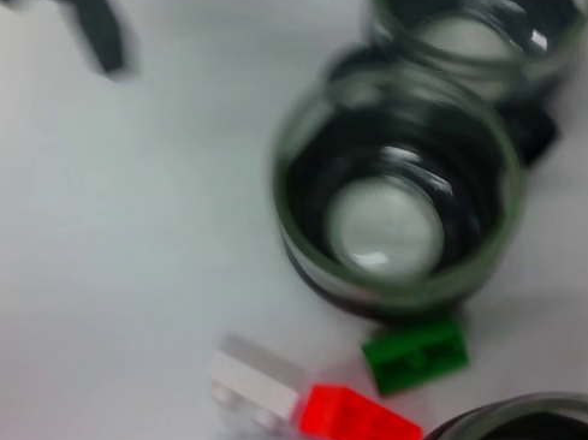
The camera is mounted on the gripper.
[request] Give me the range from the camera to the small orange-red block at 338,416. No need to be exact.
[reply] From the lens, the small orange-red block at 338,416 is about 22 cm away.
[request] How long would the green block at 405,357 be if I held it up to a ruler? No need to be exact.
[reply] A ruler laid along the green block at 405,357 would read about 3 cm.
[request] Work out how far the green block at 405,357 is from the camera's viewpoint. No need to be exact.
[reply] The range from the camera to the green block at 405,357 is 23 cm.
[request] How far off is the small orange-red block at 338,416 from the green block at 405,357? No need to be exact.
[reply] The estimated distance from the small orange-red block at 338,416 to the green block at 405,357 is 3 cm.
